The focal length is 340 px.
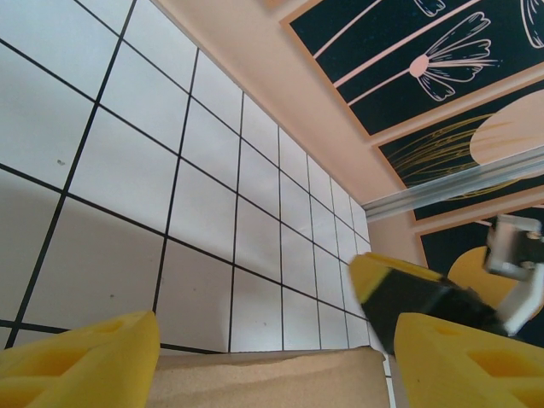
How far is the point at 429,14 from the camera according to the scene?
0.491m

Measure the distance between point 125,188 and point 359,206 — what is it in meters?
0.665

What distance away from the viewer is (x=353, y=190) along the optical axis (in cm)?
87.2

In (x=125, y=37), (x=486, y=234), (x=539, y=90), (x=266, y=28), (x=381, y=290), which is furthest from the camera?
(x=486, y=234)

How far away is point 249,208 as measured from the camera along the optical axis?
46.6cm

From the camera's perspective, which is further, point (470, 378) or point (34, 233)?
point (34, 233)

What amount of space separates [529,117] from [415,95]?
0.257 metres

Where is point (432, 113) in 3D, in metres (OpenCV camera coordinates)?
(0.314, -0.177, 0.657)

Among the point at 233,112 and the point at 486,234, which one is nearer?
the point at 233,112

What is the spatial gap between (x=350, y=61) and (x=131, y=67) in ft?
1.154

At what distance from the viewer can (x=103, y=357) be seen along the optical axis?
6.6 cm

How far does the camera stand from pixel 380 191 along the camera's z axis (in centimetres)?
89.7

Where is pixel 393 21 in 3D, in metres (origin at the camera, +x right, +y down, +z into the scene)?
(0.180, -0.271, 0.500)

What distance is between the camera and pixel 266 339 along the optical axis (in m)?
0.409

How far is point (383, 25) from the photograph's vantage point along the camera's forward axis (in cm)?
50.3

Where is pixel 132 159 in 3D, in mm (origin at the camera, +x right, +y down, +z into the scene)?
(-136, -44, 330)

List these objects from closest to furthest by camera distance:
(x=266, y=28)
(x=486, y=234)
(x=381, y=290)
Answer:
(x=381, y=290)
(x=266, y=28)
(x=486, y=234)

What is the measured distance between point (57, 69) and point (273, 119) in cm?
37.4

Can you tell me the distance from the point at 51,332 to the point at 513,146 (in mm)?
888

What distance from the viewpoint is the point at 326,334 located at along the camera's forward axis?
533 mm

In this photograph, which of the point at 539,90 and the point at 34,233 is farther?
the point at 539,90

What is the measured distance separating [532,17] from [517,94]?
0.519 feet

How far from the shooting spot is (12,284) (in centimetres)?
21.8
